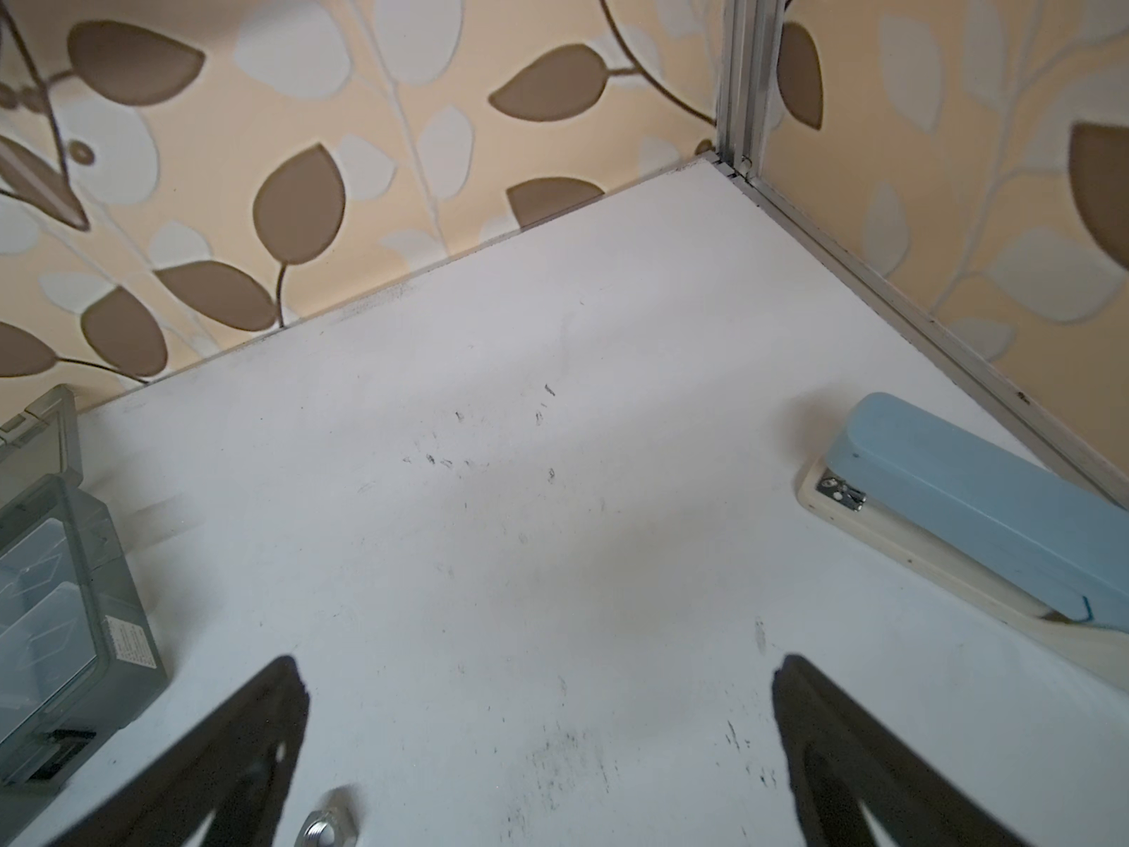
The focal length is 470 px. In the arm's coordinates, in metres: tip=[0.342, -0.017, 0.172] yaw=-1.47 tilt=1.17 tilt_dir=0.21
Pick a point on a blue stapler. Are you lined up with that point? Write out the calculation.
Blue stapler: at (1018, 527)
Going straight down, the gripper lands at: (625, 770)
Gap right in the picture ≈ 0.166 m
Gap up in the picture ≈ 0.066 m
Picture right, in the arm's axes = (cos(yaw), sin(yaw)) = (cos(-1.47), sin(-1.47)) = (0.101, -0.995)
Picture up, in the arm's axes = (-sin(yaw), cos(yaw)) = (0.995, 0.101)
Move = gap right × picture right + gap up × picture up = 0.166 × (0.101, -0.995) + 0.066 × (0.995, 0.101) = (0.082, -0.159) m
Target = tip + move = (0.342, -0.017) + (0.082, -0.159) = (0.424, -0.176) m
Length of the move = √(0.082² + (-0.159)²) = 0.179 m
Lined up (within 0.02 m)? 0.179 ≥ 0.02, so no
